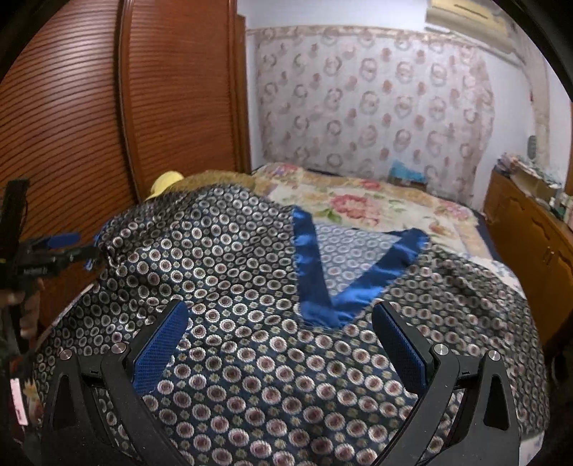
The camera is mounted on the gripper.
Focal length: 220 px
Q: Tell me the distance between the camera and the blue satin V-collar @ [314, 287].
A: approximately 25 cm
Q: Which one is closer to the lens, the dark circle-patterned garment @ [251, 359] or the bed @ [359, 204], in this image?
A: the dark circle-patterned garment
Q: Please tell me the depth of point [393, 127] as seen from the camera.
A: approximately 158 cm
Q: How much distance separates the camera from point [408, 118]?
A: approximately 147 cm
